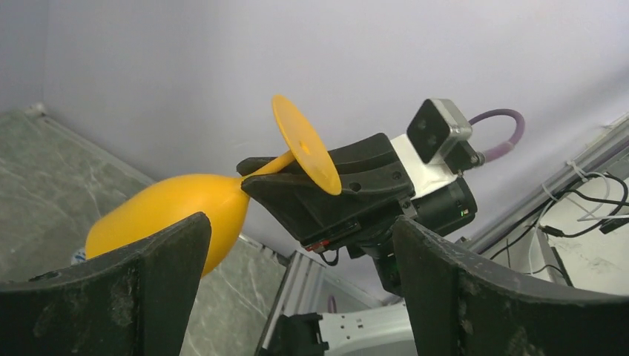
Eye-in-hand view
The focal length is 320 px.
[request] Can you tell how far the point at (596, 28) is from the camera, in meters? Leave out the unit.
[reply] 0.475
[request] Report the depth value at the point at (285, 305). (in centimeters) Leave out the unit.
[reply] 68.7
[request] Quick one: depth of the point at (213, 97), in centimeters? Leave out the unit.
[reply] 65.4
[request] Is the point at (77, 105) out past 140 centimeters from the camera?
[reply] no
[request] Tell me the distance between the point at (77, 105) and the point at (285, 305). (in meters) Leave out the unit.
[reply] 0.658
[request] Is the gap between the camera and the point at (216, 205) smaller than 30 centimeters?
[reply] yes
